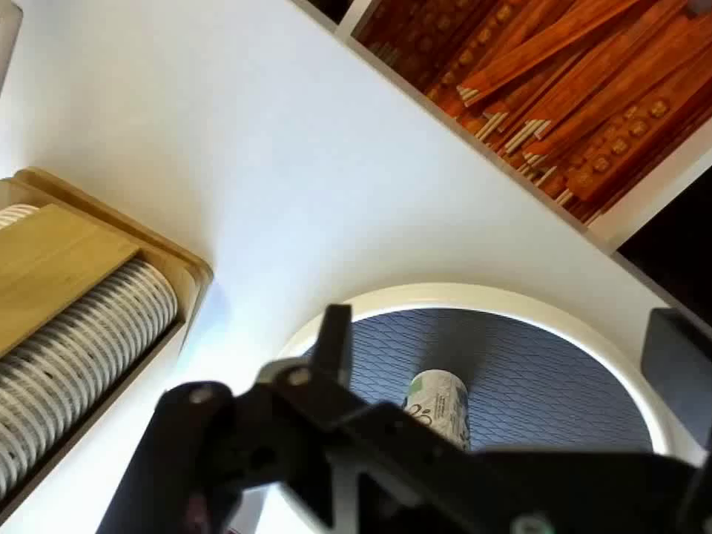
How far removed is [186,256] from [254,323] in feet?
0.341

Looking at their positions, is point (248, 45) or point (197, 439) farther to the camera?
point (248, 45)

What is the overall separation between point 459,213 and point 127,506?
442mm

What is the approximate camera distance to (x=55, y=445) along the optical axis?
0.450 m

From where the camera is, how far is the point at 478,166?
1.553 feet

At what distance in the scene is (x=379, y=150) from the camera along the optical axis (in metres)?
0.486

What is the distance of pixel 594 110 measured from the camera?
0.524 metres

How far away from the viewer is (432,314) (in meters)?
0.517

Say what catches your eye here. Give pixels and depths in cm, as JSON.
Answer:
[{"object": "cup", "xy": [441, 401], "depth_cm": 49.8}]

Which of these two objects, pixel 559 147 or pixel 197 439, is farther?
pixel 559 147

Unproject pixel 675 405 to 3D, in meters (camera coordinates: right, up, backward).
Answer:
(0.084, -0.037, -0.138)

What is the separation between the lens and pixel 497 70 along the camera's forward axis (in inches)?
21.40

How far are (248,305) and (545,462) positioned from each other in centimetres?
53.3

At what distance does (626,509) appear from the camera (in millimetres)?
80

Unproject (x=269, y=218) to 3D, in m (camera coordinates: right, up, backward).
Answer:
(-0.085, 0.048, -0.545)

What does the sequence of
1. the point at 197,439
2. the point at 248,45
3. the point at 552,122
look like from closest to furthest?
the point at 197,439 < the point at 248,45 < the point at 552,122

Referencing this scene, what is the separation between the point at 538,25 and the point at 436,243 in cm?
23.4

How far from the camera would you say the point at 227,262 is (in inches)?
22.91
